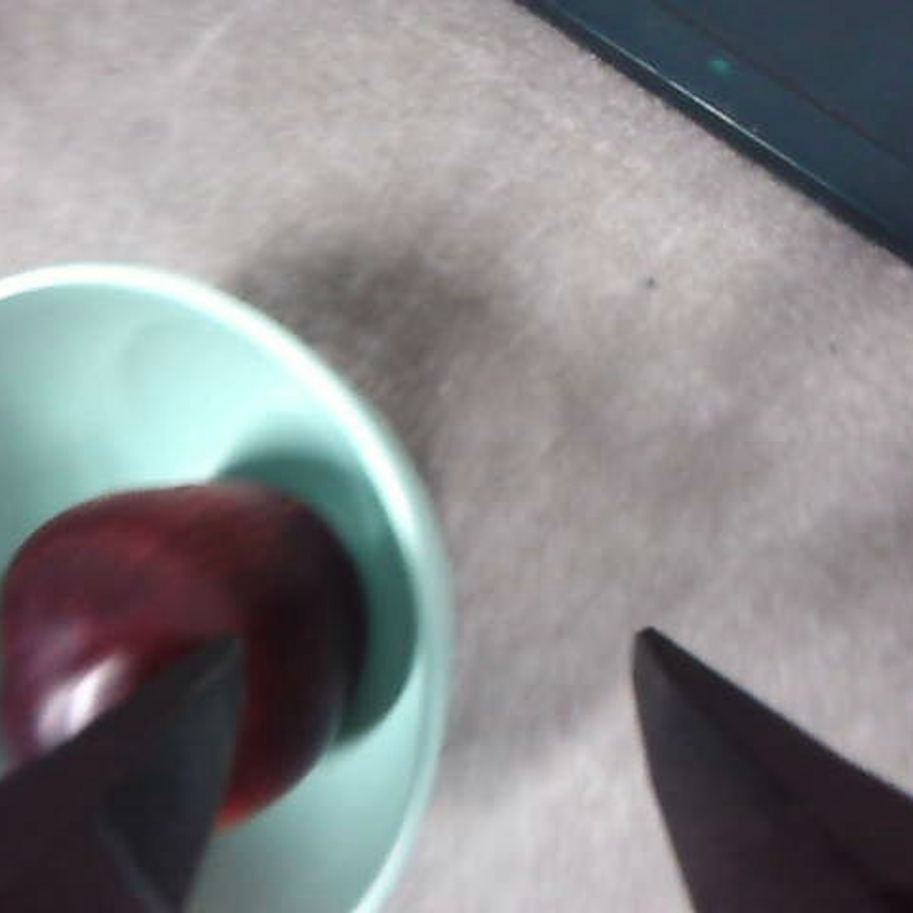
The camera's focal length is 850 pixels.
Question: Ignoring left and right, is the teal bowl at (65, 385) up or down from the plum in the picture?
Answer: up

Question: Which horizontal direction should the teal bowl at (65, 385) be moved so that it is in the centre of the image, not off to one side?
Answer: right

Question: Toward which side of the picture must the plum be pushed to come into line with the gripper?
Answer: right

